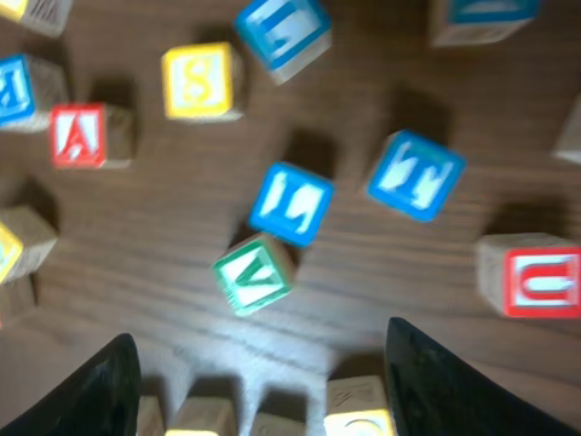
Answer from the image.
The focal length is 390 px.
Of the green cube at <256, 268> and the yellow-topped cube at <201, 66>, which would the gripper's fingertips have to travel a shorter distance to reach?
green cube
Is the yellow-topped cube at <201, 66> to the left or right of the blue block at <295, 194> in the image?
left
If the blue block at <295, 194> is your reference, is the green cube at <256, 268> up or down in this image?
down
